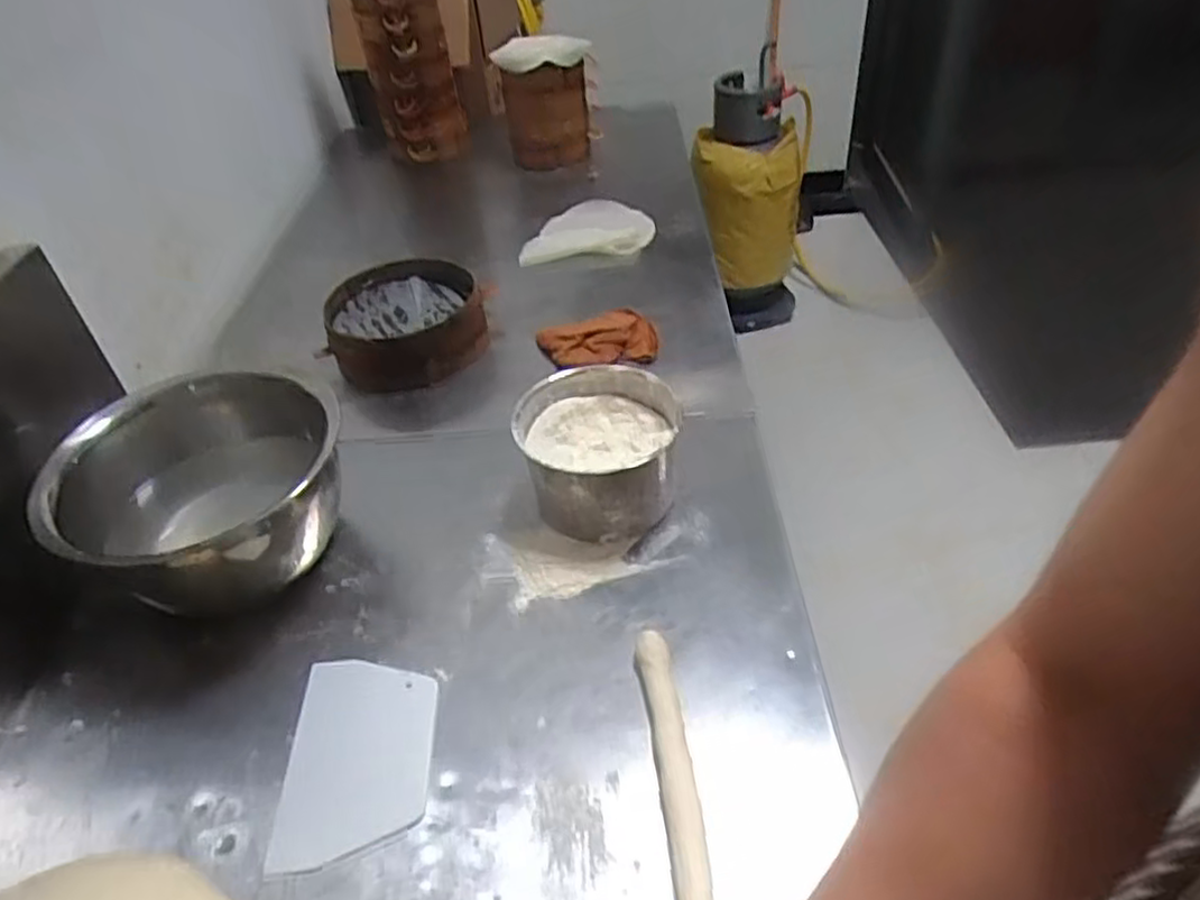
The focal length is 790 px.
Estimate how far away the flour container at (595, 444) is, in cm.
87.1
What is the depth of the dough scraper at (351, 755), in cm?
68.4
